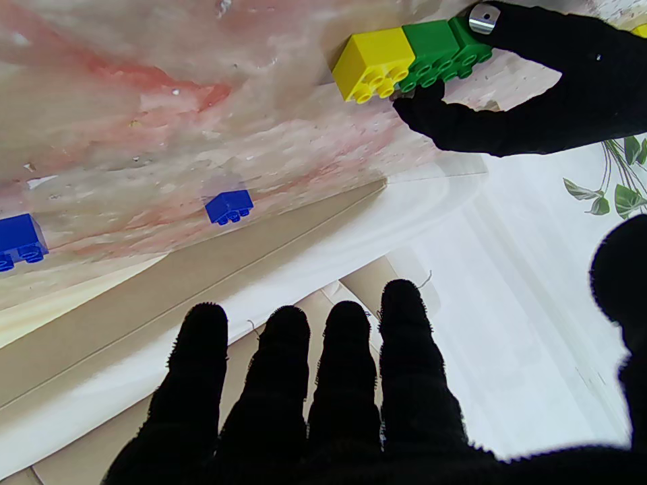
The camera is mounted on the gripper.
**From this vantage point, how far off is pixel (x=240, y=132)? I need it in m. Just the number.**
0.235

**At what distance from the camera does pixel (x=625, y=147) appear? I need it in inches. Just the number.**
36.6

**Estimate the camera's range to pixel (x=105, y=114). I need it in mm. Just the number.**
166

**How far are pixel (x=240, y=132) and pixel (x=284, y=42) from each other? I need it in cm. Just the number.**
8.0

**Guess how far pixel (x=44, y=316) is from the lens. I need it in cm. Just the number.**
43.7

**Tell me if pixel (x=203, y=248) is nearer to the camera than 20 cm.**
nope

